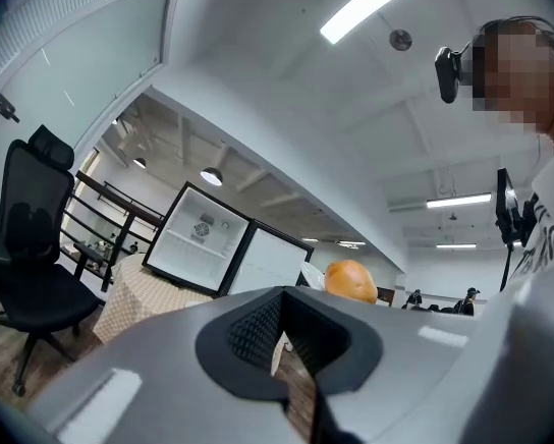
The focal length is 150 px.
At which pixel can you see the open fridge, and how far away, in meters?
(201, 239), 0.922 meters

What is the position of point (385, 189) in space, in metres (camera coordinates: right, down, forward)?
(2.777, -0.805, 3.363)

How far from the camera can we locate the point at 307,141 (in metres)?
2.222

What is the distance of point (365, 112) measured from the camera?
201.0 centimetres

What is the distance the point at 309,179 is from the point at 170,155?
16.300 ft

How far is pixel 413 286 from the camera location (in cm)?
429.5

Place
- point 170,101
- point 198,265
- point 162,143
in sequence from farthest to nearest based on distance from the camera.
point 162,143 > point 170,101 > point 198,265

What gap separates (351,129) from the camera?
7.987 ft

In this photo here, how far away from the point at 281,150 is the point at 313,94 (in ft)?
4.396

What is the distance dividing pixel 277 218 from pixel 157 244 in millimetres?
5450

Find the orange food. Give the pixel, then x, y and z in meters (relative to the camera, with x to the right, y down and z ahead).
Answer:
[348, 281], at (0.102, 0.087, 0.201)

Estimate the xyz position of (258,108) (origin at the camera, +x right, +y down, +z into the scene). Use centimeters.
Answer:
(-27.5, -154.7, 179.1)

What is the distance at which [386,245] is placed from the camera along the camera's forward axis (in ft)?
11.926

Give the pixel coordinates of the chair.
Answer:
(28, 251)

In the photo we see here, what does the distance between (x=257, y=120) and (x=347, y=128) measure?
5.912 ft

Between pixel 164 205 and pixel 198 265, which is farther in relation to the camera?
pixel 164 205

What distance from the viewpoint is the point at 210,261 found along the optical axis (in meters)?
0.952

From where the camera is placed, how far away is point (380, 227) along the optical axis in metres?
3.427

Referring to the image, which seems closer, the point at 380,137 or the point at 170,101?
the point at 170,101

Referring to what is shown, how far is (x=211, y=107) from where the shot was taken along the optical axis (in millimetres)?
1466
